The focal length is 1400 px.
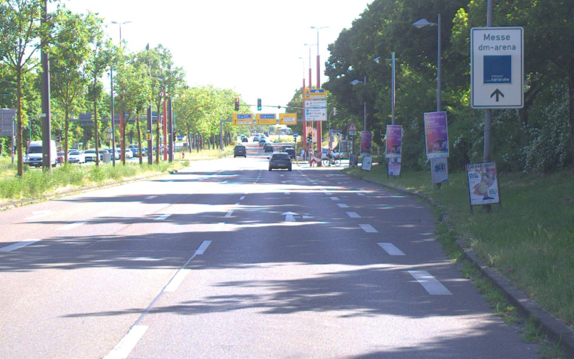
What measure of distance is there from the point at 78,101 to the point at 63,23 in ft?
40.0

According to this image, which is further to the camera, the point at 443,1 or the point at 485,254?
the point at 443,1

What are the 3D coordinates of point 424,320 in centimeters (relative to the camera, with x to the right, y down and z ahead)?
(125, 127, 1271)

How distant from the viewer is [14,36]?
4456cm

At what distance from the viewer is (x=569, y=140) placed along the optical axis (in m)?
46.8

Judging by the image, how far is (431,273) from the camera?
17657 mm

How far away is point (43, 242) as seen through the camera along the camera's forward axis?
2271 centimetres

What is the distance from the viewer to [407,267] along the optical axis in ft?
60.7

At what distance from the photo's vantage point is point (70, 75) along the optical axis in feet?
179

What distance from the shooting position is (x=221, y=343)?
11139mm

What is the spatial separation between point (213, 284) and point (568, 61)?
25699 millimetres

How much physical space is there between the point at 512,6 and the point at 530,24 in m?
0.68

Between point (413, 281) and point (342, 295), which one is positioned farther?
point (413, 281)

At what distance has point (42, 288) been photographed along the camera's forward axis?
15.2m

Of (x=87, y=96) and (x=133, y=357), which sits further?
(x=87, y=96)

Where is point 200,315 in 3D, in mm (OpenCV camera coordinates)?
(-803, 1256, 12934)

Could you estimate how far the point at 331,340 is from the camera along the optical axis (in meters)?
11.4

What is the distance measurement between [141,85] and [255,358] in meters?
64.9

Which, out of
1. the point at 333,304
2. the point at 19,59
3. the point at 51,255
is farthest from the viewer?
the point at 19,59

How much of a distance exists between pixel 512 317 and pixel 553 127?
3784 centimetres

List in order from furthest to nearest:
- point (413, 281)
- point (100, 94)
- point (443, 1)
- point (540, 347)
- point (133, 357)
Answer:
point (100, 94) → point (443, 1) → point (413, 281) → point (540, 347) → point (133, 357)

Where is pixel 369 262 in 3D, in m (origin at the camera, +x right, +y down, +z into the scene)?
(1.14, 1.14, 19.25)

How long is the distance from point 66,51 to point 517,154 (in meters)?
17.9
